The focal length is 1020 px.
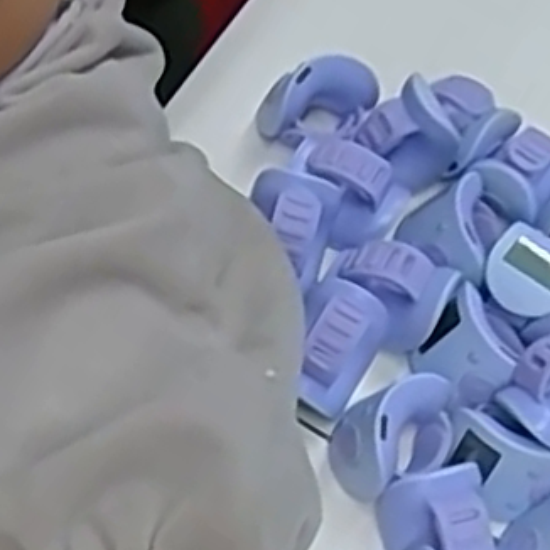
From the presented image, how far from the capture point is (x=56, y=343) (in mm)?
245

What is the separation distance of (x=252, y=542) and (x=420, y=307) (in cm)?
12.9

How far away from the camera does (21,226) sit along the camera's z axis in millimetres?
260

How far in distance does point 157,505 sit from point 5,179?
10.3 centimetres

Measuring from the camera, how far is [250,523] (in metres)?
0.219

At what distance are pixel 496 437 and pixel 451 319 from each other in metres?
0.042

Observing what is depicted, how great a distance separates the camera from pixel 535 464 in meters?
0.305

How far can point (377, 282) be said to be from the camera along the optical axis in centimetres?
32.8

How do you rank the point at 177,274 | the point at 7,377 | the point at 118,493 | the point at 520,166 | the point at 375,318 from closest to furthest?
the point at 118,493 < the point at 7,377 < the point at 177,274 < the point at 375,318 < the point at 520,166

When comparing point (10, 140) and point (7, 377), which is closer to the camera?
point (7, 377)

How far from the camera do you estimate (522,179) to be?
36.0 centimetres

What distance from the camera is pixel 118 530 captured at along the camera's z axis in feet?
0.709

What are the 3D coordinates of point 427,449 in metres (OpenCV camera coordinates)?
(0.048, 0.055, 0.324)

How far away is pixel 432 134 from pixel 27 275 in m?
0.161

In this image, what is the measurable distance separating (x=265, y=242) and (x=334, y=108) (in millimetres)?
91

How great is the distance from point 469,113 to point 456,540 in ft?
0.510

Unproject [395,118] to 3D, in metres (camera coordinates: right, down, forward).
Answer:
(0.040, -0.052, 0.353)

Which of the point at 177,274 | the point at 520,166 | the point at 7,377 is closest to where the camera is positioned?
the point at 7,377

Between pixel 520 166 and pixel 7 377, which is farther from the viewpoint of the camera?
pixel 520 166

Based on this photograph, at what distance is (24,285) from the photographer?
250mm

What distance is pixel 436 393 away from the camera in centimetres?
31.4

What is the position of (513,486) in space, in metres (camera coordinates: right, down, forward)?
(0.072, 0.064, 0.312)

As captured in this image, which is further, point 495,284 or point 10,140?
point 495,284
